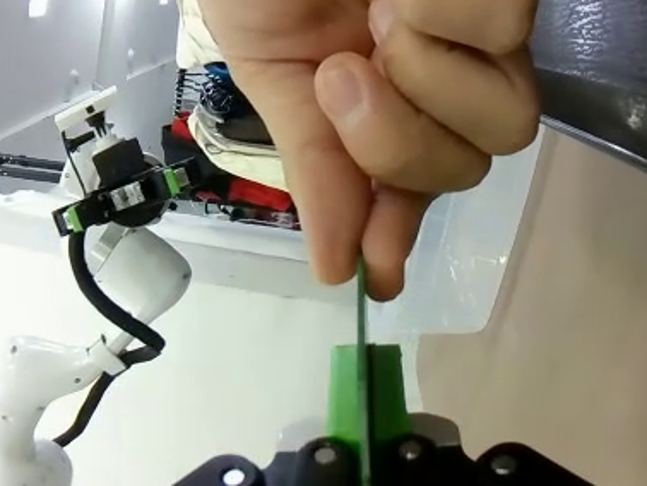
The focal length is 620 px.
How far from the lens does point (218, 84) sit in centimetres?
177.6

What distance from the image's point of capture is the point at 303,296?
6.050 ft

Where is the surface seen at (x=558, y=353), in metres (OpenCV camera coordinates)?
(0.161, 0.078, 0.399)

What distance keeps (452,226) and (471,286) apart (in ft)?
0.216

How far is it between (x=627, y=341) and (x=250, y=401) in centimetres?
175.6

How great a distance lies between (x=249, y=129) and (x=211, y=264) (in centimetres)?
47.1

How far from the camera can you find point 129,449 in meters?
2.090

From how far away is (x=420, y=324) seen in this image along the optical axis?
1.732 ft

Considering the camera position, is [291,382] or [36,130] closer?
[291,382]

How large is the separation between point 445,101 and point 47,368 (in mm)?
750

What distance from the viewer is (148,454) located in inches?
82.35

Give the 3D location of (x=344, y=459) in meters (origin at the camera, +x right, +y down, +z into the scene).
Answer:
(0.003, 0.038, 0.104)

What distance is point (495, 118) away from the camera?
0.501ft

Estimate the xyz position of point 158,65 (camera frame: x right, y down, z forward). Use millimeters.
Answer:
(-1488, -1561, 5213)

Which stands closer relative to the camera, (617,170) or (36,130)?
(617,170)

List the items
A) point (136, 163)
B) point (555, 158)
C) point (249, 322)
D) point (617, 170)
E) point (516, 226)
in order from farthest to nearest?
point (249, 322) > point (136, 163) > point (516, 226) > point (555, 158) > point (617, 170)

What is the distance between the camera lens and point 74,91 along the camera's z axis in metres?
3.596

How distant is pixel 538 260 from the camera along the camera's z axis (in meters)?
0.464

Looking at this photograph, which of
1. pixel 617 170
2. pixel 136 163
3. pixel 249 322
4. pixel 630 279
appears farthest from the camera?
pixel 249 322

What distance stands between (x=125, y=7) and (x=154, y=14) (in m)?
0.714

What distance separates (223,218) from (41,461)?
1.596 metres

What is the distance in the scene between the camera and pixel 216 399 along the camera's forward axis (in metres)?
1.967
